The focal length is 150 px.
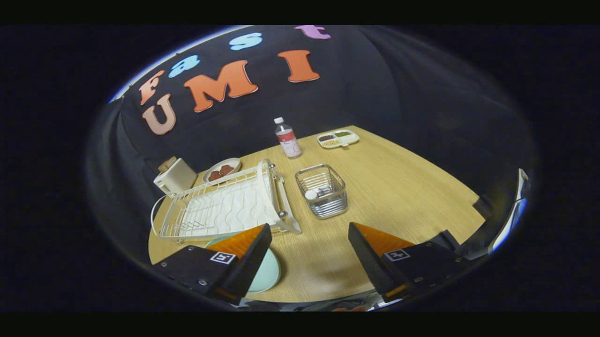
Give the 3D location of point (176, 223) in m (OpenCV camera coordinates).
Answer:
(-0.444, 0.199, 0.373)

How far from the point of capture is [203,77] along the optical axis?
466mm

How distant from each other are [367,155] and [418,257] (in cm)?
46.0

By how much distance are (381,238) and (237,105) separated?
76.5cm

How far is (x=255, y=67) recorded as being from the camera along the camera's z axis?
508 mm

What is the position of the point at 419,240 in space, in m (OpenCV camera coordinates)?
(0.201, 0.131, 0.186)

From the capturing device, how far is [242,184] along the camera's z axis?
492 millimetres

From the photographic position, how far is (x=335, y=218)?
295 mm

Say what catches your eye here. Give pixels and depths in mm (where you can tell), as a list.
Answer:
- wire basket (322, 191)
- table (398, 196): 292 mm
- empty rack (225, 206): 411 mm
- plate (268, 275): 203 mm

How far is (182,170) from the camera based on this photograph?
56.5 centimetres

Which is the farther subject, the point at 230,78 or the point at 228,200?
the point at 230,78

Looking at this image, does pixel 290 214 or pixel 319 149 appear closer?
pixel 290 214

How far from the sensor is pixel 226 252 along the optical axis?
0.274 ft

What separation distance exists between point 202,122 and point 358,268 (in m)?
0.874

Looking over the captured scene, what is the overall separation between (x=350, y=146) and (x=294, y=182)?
28.5cm

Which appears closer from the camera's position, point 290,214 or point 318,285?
point 318,285

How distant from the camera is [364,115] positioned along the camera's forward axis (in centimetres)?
73.5

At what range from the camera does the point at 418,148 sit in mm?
732
